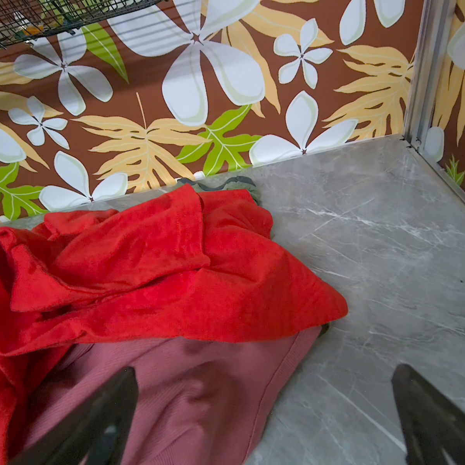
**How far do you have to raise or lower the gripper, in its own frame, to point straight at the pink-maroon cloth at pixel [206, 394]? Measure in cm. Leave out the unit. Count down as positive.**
9

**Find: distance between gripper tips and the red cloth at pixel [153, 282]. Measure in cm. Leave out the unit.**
14

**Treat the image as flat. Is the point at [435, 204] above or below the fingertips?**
above

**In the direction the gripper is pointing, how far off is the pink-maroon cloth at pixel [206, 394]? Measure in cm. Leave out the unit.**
5

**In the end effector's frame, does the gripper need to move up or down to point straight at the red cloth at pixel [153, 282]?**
down

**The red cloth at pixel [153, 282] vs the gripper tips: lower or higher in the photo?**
higher

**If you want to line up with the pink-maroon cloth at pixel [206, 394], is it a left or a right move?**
left

